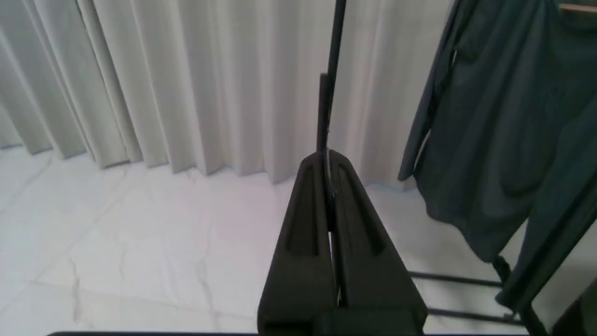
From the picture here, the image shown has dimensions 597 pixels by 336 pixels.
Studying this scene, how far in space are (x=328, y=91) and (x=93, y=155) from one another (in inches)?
56.24

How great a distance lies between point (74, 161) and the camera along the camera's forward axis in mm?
1622

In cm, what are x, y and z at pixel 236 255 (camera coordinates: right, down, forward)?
(-23.4, 32.9, 116.2)

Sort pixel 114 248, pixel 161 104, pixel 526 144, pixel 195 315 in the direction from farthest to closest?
pixel 161 104
pixel 114 248
pixel 195 315
pixel 526 144

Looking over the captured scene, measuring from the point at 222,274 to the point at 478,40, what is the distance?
103.9 cm

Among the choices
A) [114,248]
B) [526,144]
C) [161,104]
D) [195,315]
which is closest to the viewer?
[526,144]

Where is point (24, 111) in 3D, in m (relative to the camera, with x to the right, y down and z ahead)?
(-1.424, -0.304, 1.557)

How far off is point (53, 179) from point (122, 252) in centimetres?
69.7

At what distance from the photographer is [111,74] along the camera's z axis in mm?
1377

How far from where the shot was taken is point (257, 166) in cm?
161.1

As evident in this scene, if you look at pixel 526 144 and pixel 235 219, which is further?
pixel 235 219

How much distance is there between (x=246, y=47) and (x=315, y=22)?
1.001 feet

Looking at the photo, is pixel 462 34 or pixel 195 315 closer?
pixel 462 34

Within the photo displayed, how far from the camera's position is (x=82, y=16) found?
1.265m

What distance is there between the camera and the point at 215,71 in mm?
1361

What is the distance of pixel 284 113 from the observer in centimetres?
141.8

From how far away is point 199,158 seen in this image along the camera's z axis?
1570mm

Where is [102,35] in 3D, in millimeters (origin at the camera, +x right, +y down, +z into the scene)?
(-846, -584, 1293)

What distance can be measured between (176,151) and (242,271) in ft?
2.510

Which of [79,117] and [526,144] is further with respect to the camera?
[79,117]

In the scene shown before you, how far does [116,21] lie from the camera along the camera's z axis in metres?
1.241

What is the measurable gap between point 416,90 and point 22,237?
66.54 inches

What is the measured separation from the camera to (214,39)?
4.225 feet
